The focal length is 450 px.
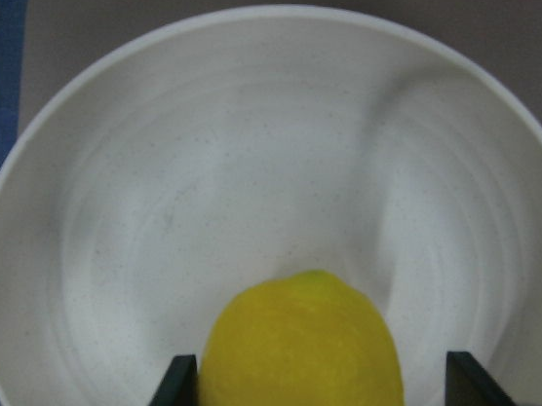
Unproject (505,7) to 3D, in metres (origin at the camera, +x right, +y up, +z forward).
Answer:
(0.075, 0.062, 0.142)

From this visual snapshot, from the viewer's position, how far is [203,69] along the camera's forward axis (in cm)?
13.6

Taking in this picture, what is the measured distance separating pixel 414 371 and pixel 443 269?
0.043 meters

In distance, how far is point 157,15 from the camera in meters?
0.147

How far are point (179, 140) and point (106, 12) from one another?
0.153 ft

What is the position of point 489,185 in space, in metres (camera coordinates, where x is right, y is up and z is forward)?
(0.071, 0.006, 0.145)

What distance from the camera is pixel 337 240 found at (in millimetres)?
160

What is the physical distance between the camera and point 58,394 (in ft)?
0.546

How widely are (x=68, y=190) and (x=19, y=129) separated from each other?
3.0cm

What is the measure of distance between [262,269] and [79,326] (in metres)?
0.070

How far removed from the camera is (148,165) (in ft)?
0.506

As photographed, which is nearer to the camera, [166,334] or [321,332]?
[321,332]

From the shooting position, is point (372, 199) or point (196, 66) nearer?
point (196, 66)

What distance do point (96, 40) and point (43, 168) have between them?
45 millimetres

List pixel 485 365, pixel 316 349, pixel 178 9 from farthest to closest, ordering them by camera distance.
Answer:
pixel 485 365 → pixel 178 9 → pixel 316 349

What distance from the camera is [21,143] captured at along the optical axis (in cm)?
13.0

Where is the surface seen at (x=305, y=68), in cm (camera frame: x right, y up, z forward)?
(1.1, 4.1, 13.8)

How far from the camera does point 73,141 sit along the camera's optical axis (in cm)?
14.2

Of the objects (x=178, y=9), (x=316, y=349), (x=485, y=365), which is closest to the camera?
(x=316, y=349)

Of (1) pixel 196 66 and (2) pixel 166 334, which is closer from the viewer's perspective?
(1) pixel 196 66

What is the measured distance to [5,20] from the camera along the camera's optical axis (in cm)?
14.9

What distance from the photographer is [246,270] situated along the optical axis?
0.165 meters

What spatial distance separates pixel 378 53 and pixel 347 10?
26 millimetres
